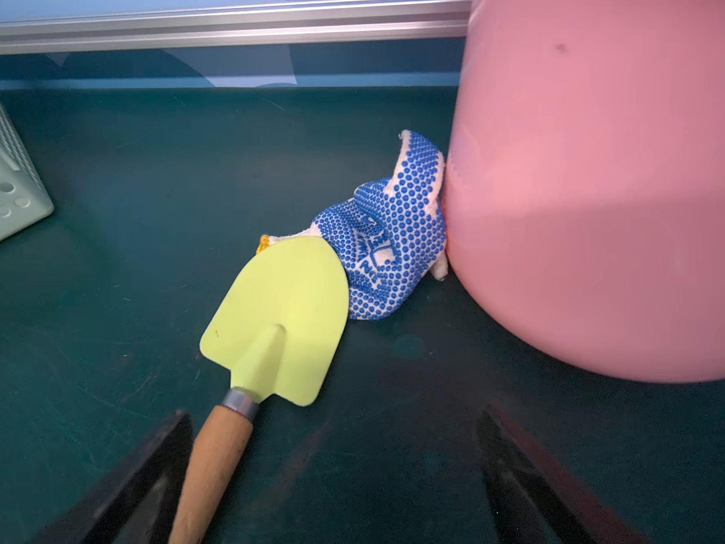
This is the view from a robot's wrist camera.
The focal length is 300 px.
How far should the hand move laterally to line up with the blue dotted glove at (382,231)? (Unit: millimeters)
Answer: Right: 35 mm.
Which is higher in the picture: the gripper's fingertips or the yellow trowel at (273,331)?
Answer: The yellow trowel at (273,331).
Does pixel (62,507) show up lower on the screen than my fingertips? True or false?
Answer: True.
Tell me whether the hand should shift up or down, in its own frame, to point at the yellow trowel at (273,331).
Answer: Down.
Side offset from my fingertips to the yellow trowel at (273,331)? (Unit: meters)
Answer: Left: 0.033 m.
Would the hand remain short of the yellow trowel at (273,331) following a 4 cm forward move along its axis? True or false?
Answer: True.
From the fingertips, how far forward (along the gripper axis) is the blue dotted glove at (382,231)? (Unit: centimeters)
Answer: Roughly 12.4 cm.
